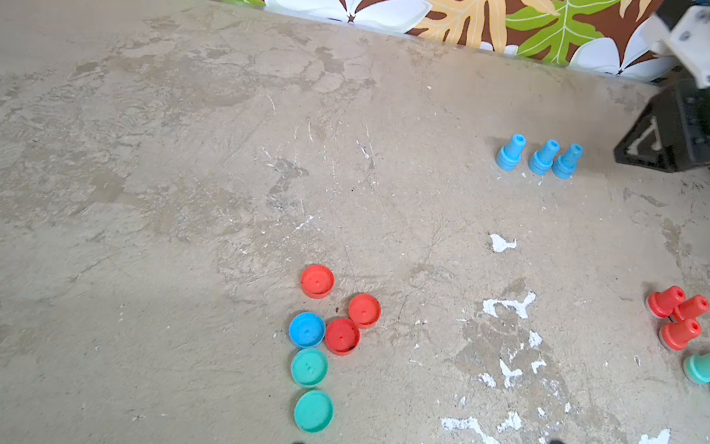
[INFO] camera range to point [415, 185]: 41.6 cm
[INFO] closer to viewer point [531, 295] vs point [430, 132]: Point [531, 295]
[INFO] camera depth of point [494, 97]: 53.1 cm
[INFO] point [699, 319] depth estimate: 37.1 cm
